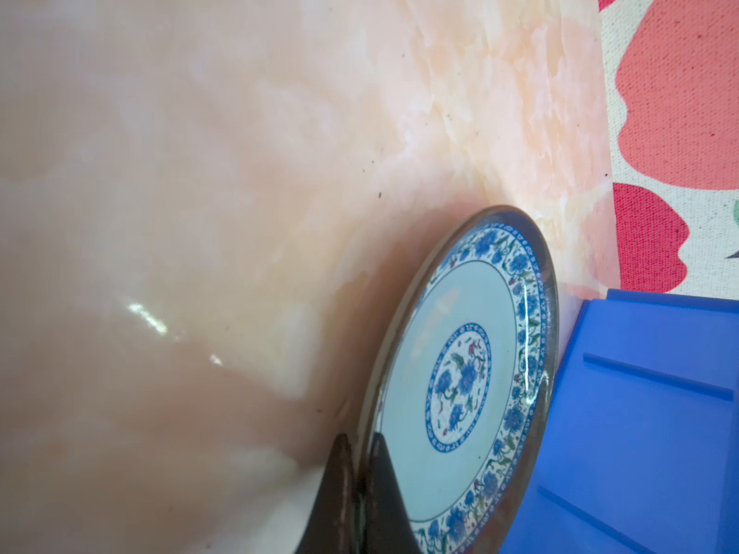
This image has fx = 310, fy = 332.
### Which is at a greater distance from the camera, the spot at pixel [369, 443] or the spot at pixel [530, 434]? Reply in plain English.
The more distant is the spot at pixel [530, 434].

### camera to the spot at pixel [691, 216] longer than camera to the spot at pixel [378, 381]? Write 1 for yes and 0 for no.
1

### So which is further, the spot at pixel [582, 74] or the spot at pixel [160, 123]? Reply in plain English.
The spot at pixel [582, 74].

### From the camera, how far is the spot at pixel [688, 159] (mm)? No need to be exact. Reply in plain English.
About 292 mm.

